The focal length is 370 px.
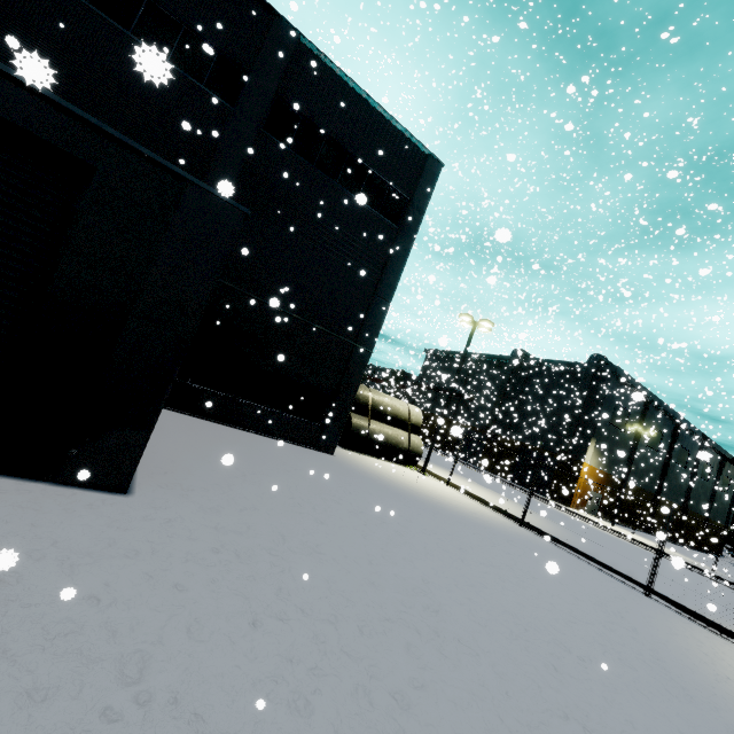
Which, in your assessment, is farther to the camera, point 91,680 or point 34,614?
point 34,614

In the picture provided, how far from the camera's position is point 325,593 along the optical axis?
5.17m

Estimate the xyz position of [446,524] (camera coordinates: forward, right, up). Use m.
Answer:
(11.85, 2.57, -5.09)

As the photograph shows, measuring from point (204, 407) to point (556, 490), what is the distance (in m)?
39.2

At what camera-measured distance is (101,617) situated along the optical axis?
3.36 metres

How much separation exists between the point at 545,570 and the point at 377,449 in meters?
11.3

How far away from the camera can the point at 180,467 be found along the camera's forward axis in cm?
795

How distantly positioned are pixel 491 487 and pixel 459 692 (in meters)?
28.8

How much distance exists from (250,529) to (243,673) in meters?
3.06

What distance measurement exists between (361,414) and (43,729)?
19414 millimetres

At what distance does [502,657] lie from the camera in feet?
17.3

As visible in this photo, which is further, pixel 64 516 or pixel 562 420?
pixel 562 420

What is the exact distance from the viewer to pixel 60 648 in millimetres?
2928

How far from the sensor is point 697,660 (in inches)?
323

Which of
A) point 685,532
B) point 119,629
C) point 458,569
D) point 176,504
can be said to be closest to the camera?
point 119,629

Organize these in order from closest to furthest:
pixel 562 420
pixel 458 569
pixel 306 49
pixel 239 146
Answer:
pixel 458 569
pixel 239 146
pixel 306 49
pixel 562 420

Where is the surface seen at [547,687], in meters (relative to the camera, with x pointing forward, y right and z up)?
(4.94, 2.43, -4.31)

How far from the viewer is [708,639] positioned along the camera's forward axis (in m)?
10.1

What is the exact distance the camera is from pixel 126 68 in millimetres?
11781

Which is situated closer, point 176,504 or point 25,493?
point 25,493

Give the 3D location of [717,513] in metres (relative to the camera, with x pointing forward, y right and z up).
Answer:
(61.41, 58.62, -24.47)

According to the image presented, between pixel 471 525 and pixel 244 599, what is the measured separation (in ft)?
34.6

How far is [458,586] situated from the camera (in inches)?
283
